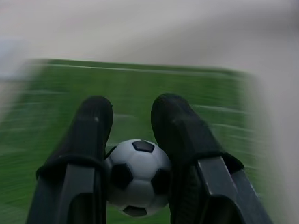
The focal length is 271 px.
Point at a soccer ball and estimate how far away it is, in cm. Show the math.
Position in the image: (138, 177)
Endpoints: (138, 139), (138, 217)
Size in the image = 217 − 139 = 78 px
Actual size ≈ 2.2 cm
Distance from the camera = focal length × actual size / size in the image = 271 × 2.2 / 78 = 7.6 cm
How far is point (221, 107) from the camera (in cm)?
23.3
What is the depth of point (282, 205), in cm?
16.3
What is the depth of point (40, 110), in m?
0.26
